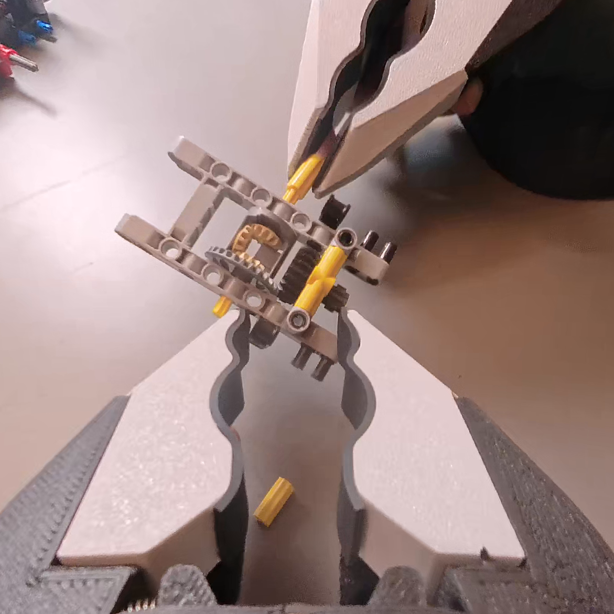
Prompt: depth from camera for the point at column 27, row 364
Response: 0.164 meters

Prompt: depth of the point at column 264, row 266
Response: 0.140 meters

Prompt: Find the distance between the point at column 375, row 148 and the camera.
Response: 0.159 meters

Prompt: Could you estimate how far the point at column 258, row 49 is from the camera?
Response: 0.314 meters

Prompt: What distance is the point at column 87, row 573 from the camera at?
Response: 0.056 meters

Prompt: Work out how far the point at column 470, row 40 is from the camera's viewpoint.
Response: 0.160 meters

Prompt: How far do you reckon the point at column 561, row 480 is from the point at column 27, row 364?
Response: 0.221 meters

